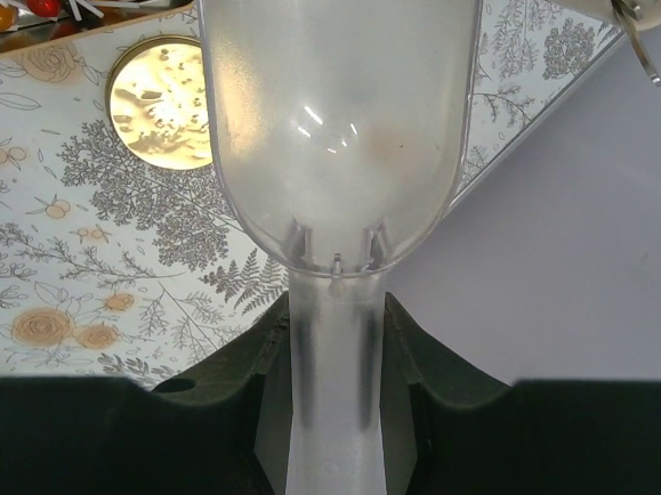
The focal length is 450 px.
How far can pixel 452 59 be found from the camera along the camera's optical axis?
9.0 cm

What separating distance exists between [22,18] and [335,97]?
0.225 metres

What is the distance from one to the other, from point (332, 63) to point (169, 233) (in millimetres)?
287

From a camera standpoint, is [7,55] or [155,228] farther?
[155,228]

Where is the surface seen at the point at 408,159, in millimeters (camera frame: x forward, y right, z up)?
(96, 17, 19)

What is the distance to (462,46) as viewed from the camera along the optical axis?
0.091 m

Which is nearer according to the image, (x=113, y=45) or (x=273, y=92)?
(x=273, y=92)

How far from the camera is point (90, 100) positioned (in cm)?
27.0

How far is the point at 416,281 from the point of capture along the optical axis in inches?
19.08

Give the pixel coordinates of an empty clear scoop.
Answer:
[338, 113]

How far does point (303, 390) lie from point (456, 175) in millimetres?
66

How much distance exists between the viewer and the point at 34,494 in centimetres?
3.0

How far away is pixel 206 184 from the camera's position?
333 millimetres

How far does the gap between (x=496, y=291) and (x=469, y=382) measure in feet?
1.241

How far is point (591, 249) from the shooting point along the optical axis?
15.42 inches

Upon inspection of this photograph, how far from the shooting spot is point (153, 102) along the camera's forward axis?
10.82 inches

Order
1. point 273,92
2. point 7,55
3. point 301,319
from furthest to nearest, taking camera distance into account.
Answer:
1. point 7,55
2. point 301,319
3. point 273,92

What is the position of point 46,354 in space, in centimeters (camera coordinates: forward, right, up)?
(36.1, -22.7, -8.5)
